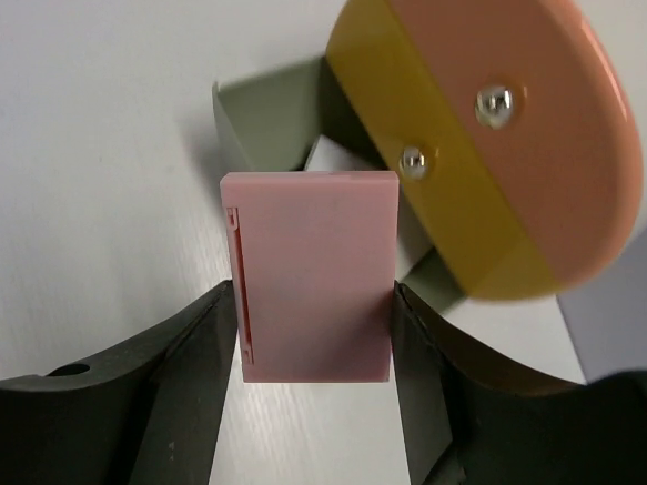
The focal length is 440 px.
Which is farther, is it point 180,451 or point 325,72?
point 325,72

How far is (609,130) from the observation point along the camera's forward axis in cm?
18.6

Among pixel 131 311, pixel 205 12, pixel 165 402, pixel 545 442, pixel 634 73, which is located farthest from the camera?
pixel 205 12

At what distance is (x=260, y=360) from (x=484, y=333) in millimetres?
332

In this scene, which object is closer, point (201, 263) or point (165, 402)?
point (165, 402)

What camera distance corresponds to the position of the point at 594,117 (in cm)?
18.7

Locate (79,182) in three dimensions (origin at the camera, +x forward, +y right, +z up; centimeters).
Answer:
(33.6, -18.7, 4.6)

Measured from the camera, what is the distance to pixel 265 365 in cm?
15.5

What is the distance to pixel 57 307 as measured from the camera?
0.313 meters

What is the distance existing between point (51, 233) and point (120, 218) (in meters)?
0.048

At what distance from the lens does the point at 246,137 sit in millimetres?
328

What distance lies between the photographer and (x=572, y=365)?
0.453 meters

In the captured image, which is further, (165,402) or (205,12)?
(205,12)

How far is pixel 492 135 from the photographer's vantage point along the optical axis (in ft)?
0.760

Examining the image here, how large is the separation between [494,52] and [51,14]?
0.350 metres

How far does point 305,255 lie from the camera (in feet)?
0.448

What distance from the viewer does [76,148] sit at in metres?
0.340

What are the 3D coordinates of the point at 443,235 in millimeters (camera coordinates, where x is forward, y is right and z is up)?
(303, 84, 5)

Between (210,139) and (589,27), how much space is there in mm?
289

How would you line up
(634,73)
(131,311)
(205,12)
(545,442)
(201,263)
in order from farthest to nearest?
(205,12)
(201,263)
(131,311)
(634,73)
(545,442)

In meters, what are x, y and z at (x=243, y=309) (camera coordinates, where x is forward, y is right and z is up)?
(0.145, -0.026, -0.022)

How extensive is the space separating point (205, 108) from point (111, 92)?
75 mm

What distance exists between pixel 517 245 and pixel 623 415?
0.235 meters
